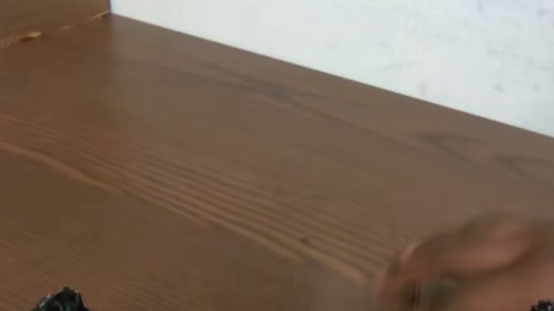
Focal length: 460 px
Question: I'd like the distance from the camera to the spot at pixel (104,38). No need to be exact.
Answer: 65 cm

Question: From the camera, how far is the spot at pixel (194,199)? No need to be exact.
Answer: 38 cm

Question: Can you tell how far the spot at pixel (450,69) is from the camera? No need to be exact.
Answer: 57 cm

